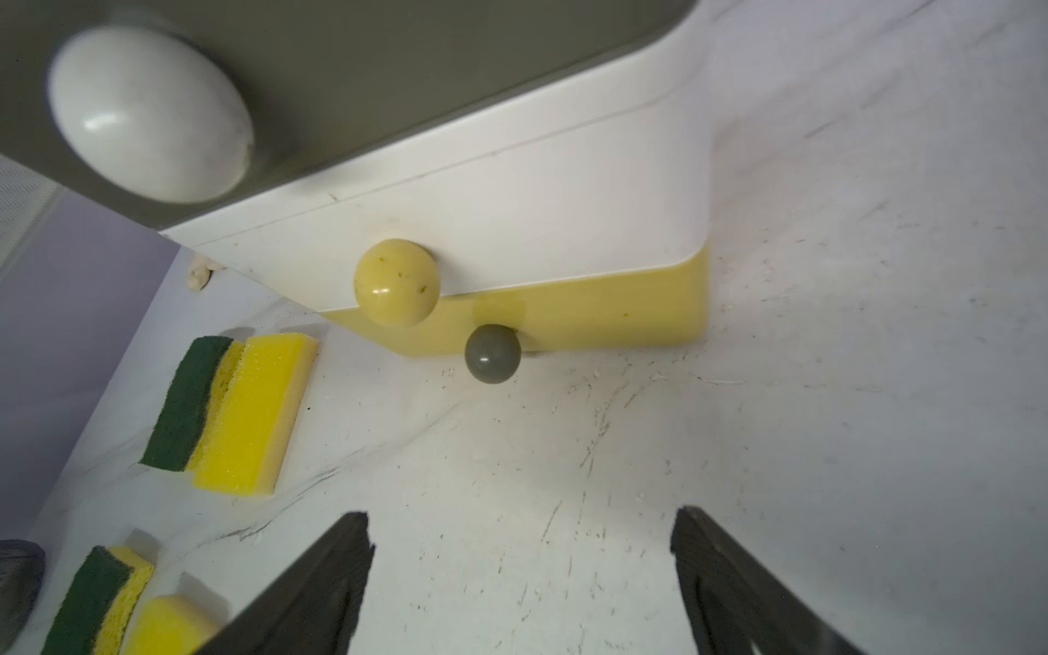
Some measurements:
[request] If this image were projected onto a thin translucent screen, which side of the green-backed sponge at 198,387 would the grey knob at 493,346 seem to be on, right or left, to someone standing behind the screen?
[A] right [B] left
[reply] [B]
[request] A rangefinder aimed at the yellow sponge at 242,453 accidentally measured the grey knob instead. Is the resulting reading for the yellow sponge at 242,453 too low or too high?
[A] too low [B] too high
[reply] [A]
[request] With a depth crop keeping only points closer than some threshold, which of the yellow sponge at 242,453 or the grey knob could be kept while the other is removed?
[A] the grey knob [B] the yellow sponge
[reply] [A]
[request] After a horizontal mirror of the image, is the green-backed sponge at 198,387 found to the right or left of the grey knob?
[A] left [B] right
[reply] [B]
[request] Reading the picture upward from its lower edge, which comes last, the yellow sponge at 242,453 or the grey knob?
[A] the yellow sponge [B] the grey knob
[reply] [B]
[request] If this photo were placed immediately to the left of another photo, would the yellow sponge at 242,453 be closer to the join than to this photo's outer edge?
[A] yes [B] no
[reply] [B]
